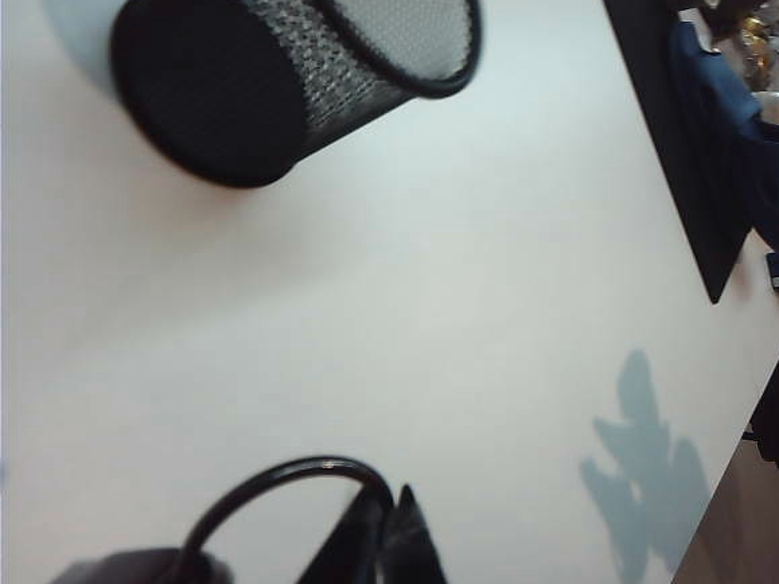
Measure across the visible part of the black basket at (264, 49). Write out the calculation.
True size ~ 12.5 cm
Edges: (113, 63), (475, 63)
Size in pixels = 475 - 113 = 362 px
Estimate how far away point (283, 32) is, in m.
0.263
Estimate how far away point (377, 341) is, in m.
0.280
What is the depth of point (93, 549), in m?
0.177
